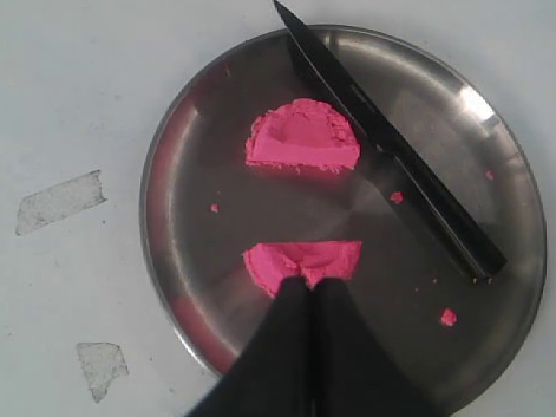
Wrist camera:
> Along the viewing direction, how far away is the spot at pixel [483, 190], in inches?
Its depth is about 15.6 inches.
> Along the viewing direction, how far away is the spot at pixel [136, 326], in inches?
Its depth is about 13.1 inches.
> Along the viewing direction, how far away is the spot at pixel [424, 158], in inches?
Its depth is about 15.6 inches.
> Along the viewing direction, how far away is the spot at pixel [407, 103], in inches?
Its depth is about 15.9 inches.
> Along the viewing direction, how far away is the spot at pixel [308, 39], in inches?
Its depth is about 15.3 inches.
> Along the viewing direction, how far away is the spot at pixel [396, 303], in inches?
Its depth is about 14.3 inches.
